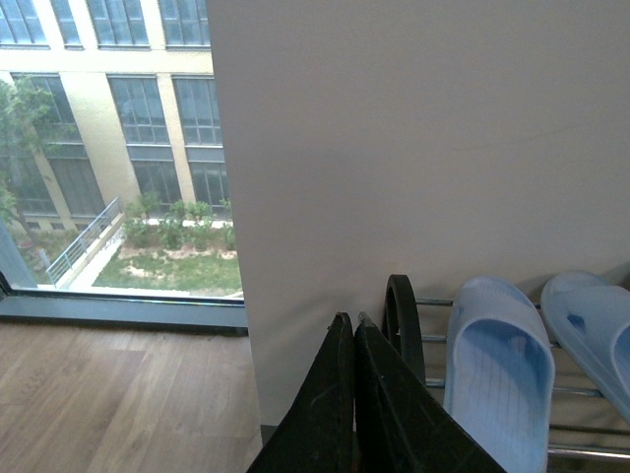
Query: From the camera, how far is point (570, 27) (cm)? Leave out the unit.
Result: 35.0
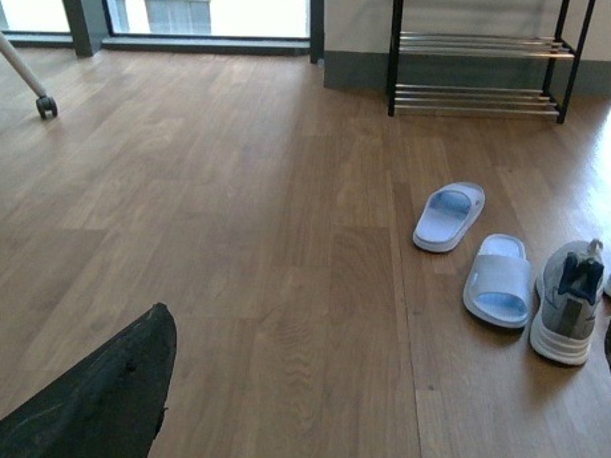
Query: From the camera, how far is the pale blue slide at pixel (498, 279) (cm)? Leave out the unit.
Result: 82.1
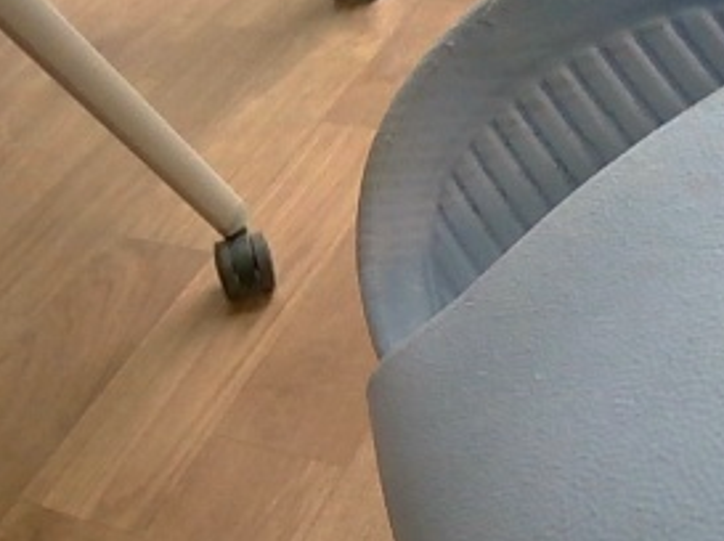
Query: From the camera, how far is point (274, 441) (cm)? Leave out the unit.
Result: 78.7
